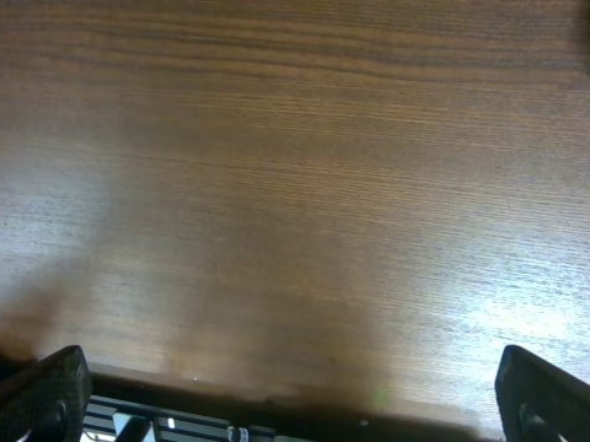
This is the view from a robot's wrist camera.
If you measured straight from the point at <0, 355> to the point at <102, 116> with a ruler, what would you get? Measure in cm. roughly 32.8 cm
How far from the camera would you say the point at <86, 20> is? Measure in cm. I'd estimate 28.9 cm.
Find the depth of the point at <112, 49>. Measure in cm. Roughly 29.4 cm from the viewpoint.
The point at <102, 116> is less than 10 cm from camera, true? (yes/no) no
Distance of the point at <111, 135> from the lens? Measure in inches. 12.6 in.
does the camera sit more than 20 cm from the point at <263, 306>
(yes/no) yes
